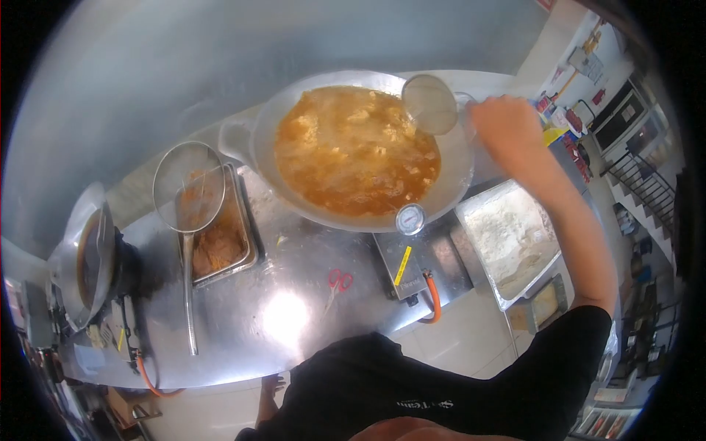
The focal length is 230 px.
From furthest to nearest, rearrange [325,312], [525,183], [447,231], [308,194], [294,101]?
1. [447,231]
2. [325,312]
3. [294,101]
4. [308,194]
5. [525,183]

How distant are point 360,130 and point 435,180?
218 mm

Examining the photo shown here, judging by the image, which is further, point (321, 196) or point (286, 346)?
point (286, 346)

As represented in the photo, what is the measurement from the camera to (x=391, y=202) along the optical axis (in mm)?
478

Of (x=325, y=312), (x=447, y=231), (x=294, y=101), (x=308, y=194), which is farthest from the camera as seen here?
(x=447, y=231)

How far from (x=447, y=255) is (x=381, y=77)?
603mm

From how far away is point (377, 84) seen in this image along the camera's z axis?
572mm

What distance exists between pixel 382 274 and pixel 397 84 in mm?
573

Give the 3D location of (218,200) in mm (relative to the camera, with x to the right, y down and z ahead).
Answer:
(-427, -81, 669)

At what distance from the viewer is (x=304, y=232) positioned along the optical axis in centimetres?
67.6

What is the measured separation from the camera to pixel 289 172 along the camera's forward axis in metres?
0.481

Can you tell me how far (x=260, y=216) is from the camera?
0.692 metres

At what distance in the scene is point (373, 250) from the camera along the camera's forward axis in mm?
679

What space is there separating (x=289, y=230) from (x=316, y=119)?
33.6 cm

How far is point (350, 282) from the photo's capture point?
63.2 cm

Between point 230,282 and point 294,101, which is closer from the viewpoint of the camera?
point 294,101

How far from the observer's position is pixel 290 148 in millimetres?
497

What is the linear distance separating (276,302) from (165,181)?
0.603 m

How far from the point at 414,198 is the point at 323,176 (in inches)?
8.07

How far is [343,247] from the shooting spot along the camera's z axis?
0.668 m

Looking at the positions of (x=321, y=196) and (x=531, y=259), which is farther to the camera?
(x=531, y=259)

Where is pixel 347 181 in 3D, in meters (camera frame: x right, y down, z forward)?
(0.004, -0.092, 0.482)

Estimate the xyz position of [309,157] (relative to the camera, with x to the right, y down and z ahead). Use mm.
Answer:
(-83, -152, 494)
